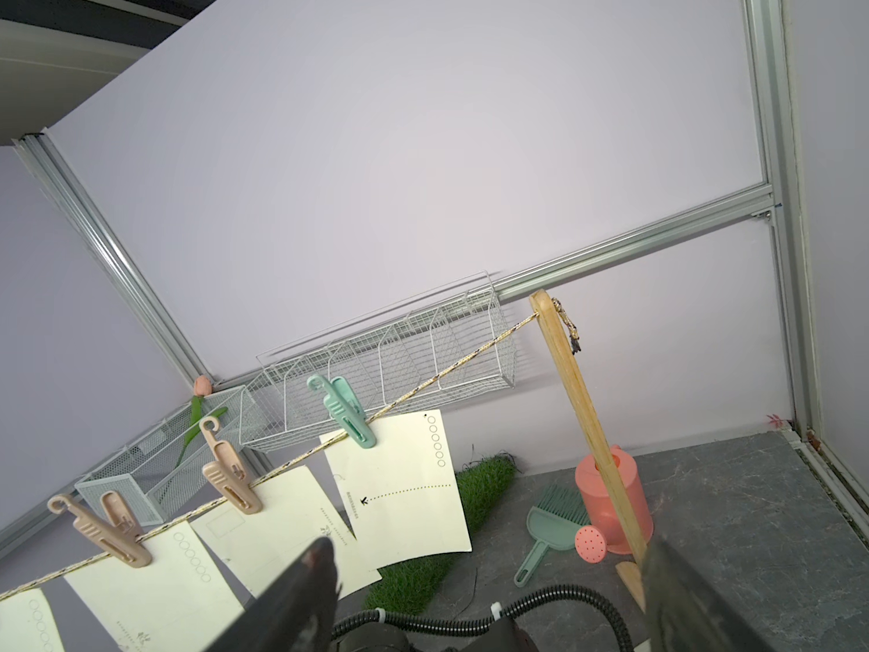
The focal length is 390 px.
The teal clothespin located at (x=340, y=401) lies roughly 8.9 inches from the fingertips.
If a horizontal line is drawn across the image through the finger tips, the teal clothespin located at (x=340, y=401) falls above it.
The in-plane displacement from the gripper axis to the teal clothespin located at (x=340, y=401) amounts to 4.4 inches to the left and 3.2 inches down.
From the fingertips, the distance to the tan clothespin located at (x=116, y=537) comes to 13.4 inches.
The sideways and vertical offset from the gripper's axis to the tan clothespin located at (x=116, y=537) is 10.7 inches to the left and 6.3 inches down.
